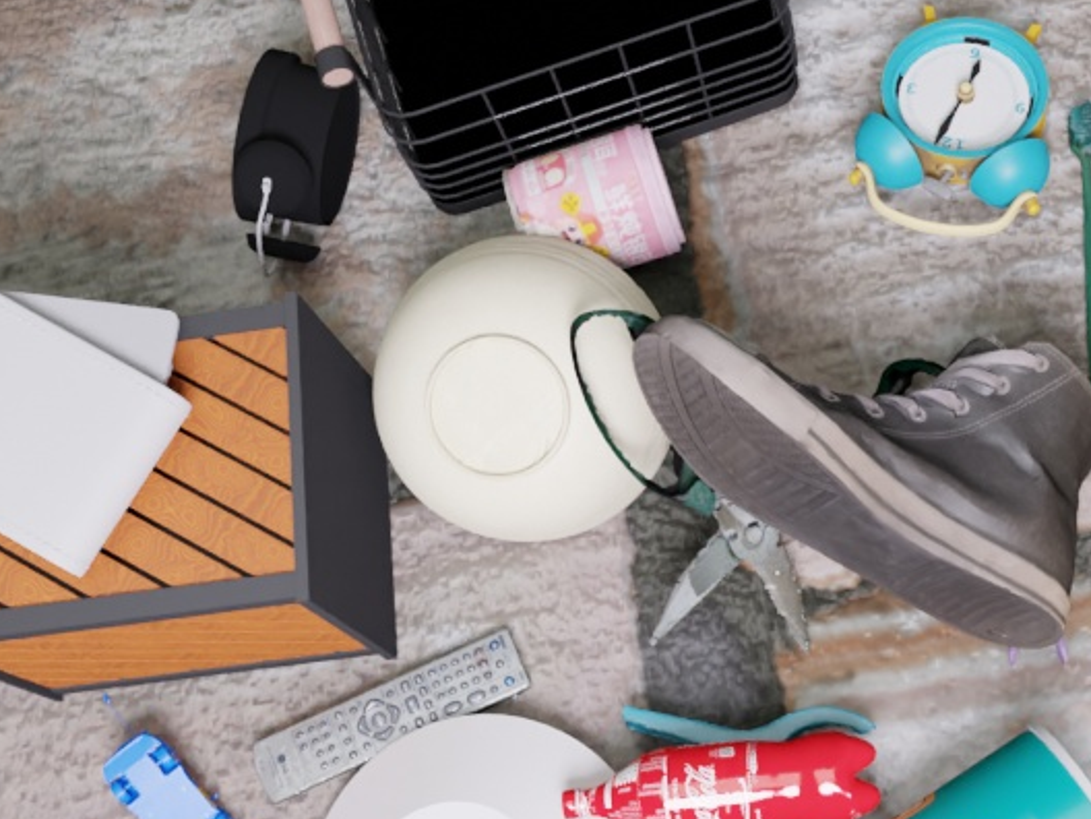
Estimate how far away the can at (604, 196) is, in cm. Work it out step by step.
Edges: (516, 228), (666, 178)
Real size ≈ 7.9 cm
Size in the image = √((666 - 516)² + (228 - 178)²) = 158 px
Focal length ≈ 1900 px
Depth = focal length × real size / size in the image = 1900 × 7.9 / 158 = 95.0 cm
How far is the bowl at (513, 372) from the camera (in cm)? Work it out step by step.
Edges: (517, 233), (517, 543)
Real size ≈ 14.6 cm
Size in the image = 543 - 233 = 310 px
Depth = focal length × real size / size in the image = 1900 × 14.6 / 310 = 89.5 cm
